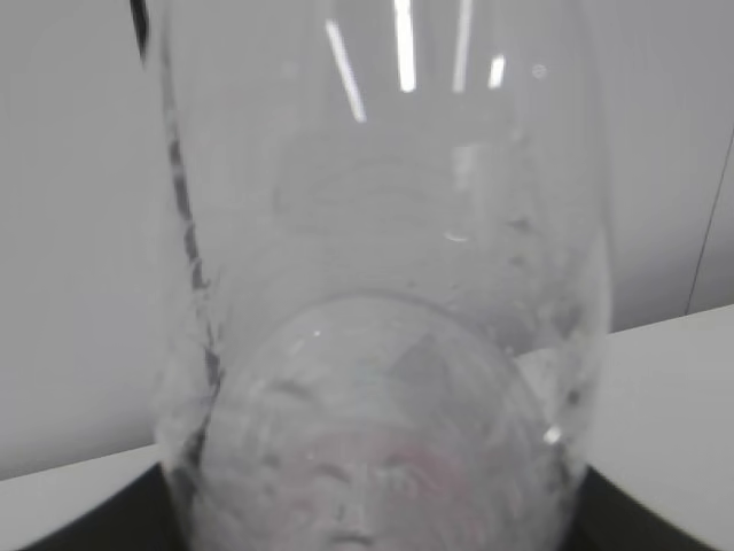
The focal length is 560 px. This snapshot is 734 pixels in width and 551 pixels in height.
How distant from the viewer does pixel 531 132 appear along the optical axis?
0.351 meters

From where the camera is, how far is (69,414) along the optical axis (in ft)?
1.032

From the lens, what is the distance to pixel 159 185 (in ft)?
0.933

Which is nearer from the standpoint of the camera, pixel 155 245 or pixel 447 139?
pixel 155 245

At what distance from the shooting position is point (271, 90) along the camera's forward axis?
0.305 meters

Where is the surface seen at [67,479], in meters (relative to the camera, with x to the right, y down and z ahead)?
(-0.161, 0.120, 0.306)

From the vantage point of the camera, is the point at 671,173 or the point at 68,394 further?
the point at 671,173

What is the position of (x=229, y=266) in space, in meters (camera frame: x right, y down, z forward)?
(-0.077, 0.006, 0.317)

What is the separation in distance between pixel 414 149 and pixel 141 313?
0.180 meters

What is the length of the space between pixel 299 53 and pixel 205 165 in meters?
0.079

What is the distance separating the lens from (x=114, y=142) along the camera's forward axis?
0.848 feet

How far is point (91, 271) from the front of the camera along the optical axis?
0.925ft

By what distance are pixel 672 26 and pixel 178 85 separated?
288 mm

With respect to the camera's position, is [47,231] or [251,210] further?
[251,210]

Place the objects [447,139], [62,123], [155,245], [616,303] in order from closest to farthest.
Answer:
[62,123] → [155,245] → [447,139] → [616,303]

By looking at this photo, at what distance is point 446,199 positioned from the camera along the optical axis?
1.153ft

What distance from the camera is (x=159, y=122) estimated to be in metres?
0.281

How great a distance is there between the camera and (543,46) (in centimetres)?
32.8

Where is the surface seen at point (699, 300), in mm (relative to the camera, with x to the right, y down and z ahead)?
(273, 36, 468)

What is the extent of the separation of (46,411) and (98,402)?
0.026 metres

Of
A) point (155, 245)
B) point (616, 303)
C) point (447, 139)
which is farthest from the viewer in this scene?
point (616, 303)

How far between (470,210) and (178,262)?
17.8 cm

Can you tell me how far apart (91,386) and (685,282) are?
432 millimetres
